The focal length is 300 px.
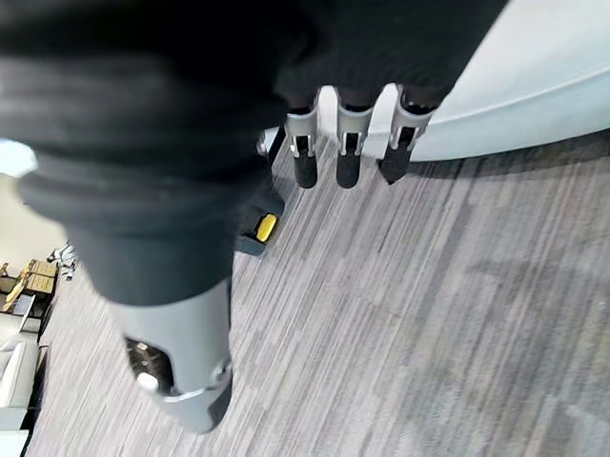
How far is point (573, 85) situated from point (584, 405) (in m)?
0.47

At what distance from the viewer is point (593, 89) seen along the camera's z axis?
13.12 inches

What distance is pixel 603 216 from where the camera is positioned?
1.692 ft

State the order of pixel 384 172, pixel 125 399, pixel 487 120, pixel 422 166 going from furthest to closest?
1. pixel 125 399
2. pixel 422 166
3. pixel 487 120
4. pixel 384 172

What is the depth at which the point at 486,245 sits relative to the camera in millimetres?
631

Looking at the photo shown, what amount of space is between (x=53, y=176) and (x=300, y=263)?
96.1cm

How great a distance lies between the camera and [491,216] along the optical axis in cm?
64.3

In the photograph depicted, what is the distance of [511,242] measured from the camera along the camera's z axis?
60.2 cm

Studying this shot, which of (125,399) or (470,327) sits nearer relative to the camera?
(470,327)

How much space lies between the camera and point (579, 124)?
39.3cm

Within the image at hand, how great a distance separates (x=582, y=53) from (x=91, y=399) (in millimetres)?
2577

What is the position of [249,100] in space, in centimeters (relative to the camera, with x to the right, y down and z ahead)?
(-0.7, -2.3, 4.7)

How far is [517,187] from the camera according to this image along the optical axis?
2.062 feet

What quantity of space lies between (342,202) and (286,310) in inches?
15.72

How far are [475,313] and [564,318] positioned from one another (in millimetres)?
137

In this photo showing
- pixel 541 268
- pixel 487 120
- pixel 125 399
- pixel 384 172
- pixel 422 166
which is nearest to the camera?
pixel 384 172

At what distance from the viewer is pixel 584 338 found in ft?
1.58

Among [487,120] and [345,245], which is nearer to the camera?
[487,120]

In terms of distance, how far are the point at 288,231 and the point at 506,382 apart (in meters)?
0.75

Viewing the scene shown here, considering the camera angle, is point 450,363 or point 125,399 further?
point 125,399

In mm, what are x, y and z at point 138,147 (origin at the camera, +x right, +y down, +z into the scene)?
(-22, -14, 43)

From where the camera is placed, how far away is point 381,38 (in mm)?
48

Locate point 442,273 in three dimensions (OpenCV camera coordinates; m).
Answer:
(0.339, 0.067, 0.675)
